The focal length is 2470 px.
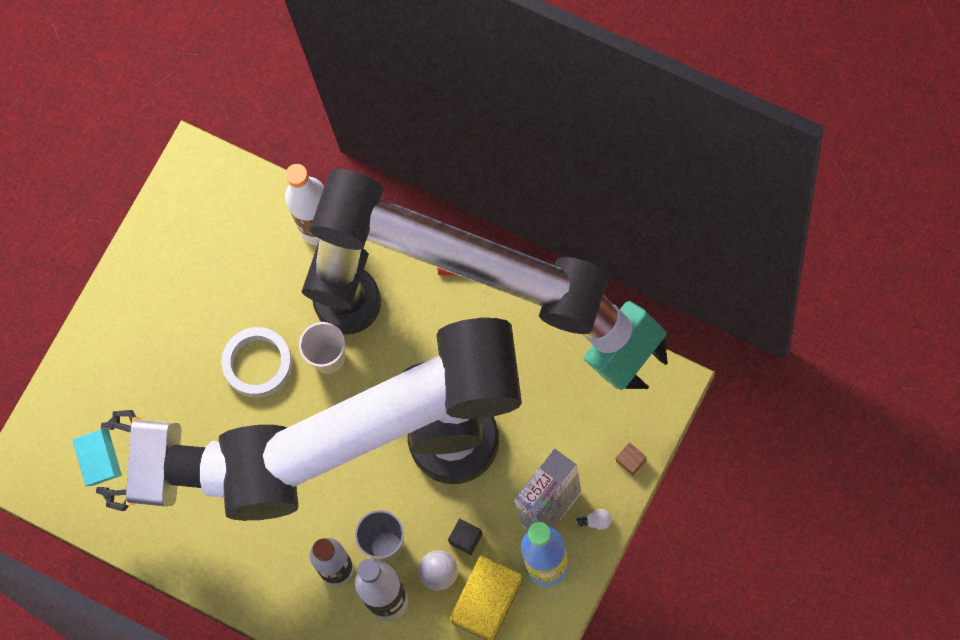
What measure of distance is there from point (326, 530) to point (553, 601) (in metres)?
0.346

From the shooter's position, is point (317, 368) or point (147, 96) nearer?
point (317, 368)

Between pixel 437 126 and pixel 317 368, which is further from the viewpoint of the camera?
pixel 437 126

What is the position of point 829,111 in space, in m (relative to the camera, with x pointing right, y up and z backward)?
(0.655, 0.391, -4.629)

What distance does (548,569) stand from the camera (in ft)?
11.217

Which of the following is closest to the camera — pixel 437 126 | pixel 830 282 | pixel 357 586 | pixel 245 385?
pixel 357 586

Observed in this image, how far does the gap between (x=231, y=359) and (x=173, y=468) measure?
0.306 m

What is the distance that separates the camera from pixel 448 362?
3238 millimetres

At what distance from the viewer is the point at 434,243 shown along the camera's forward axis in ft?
10.656

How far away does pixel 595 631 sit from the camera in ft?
14.371

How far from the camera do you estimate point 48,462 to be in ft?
11.969

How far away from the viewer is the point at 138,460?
3415 mm

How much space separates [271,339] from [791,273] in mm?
902

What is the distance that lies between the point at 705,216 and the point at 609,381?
1.937 ft

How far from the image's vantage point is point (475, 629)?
137.57 inches

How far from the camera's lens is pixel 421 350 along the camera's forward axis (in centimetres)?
365.4

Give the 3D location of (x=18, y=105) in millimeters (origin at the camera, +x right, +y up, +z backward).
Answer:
(-889, 413, -4761)
